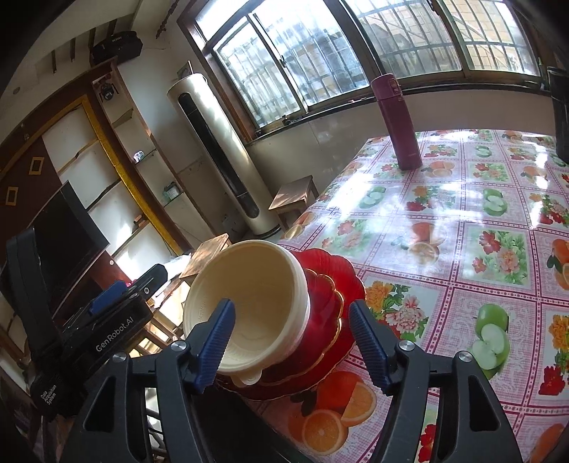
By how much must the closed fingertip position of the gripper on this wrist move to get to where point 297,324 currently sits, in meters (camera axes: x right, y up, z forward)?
(0.005, -0.028, 0.043)

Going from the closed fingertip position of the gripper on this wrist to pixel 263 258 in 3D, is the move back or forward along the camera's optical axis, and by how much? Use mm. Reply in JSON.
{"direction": "forward", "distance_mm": 100}

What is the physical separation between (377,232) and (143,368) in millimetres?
336

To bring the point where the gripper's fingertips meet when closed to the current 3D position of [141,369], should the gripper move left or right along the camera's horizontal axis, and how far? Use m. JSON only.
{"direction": "left", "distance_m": 0.059}

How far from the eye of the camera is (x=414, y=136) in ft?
1.273

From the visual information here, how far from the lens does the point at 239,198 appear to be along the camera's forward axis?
192.0 centimetres

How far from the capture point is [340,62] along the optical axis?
108.9 centimetres

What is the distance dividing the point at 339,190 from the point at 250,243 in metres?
0.308

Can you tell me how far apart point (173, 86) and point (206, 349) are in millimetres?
2046

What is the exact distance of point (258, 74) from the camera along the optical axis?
4.889 feet

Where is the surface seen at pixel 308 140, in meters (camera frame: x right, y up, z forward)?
(0.137, 0.815, 1.571)

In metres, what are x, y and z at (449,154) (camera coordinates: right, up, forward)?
(0.393, 0.224, 0.401)

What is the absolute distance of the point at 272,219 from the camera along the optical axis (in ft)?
6.851

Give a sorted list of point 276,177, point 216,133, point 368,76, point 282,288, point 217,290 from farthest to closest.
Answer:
point 276,177
point 216,133
point 368,76
point 217,290
point 282,288

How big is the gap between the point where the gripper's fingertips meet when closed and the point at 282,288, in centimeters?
8.5

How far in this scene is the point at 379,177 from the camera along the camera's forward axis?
1.527 ft

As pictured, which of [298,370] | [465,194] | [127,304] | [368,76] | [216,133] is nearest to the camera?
[127,304]

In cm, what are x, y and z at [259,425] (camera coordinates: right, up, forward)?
(-3.2, -18.4, 16.7)

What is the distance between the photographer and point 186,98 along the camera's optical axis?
135.4 cm

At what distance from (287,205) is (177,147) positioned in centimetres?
130.0

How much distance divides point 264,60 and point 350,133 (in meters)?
0.996

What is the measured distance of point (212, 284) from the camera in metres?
0.242

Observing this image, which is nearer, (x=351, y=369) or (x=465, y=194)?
(x=351, y=369)

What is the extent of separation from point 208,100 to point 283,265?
188.7 centimetres

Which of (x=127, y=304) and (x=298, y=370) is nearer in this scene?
(x=127, y=304)

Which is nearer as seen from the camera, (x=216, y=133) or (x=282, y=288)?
(x=282, y=288)

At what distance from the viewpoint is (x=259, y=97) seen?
1.669 meters
